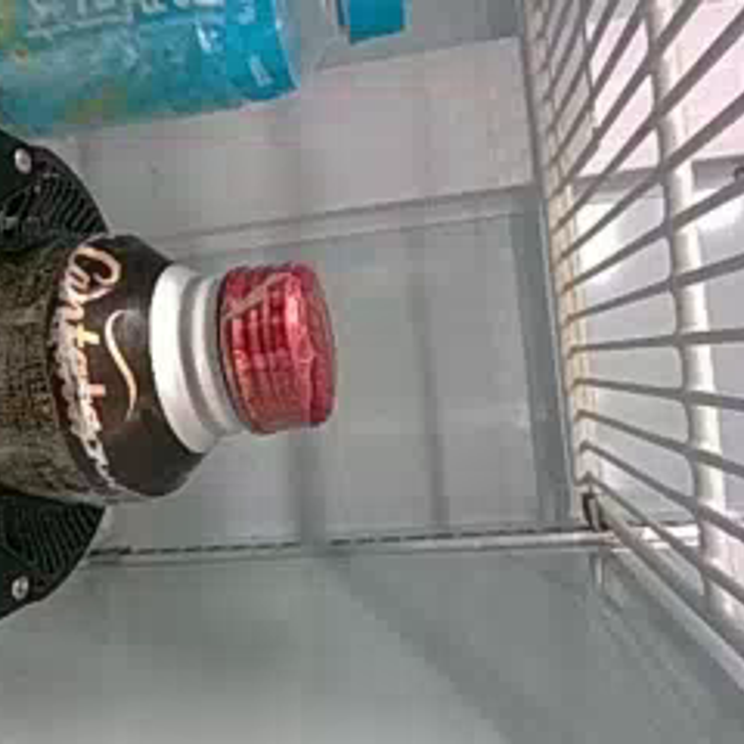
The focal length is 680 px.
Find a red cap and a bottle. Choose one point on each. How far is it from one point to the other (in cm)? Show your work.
Red cap: at (274, 317), depth ≈ 14.2 cm
Bottle: at (51, 370), depth ≈ 13.4 cm
Difference in the image plane ≈ 4.5 cm
Depth difference = 14.2 − 13.4 = 0.8 cm
Distance = √(difference in the image plane² + depth difference²) = √(4.5² + 0.8²) = 4.6 cm
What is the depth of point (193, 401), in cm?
14.6
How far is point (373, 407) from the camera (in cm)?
40.2
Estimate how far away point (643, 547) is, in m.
0.278
